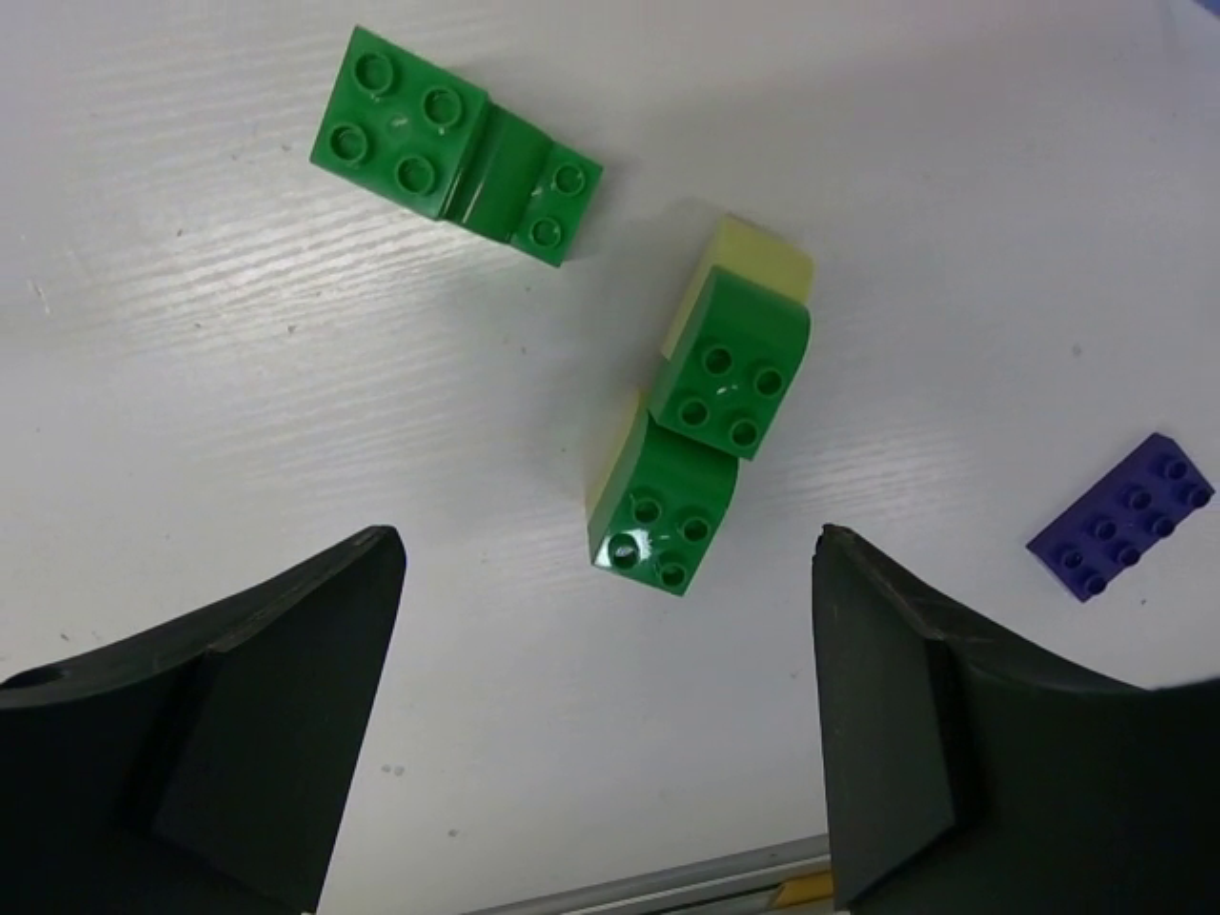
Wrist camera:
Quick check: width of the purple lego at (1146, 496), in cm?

about 3.1 centimeters

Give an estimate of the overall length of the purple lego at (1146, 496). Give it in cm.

about 6.2 centimeters

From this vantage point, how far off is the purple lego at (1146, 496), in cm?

about 27.6 centimeters

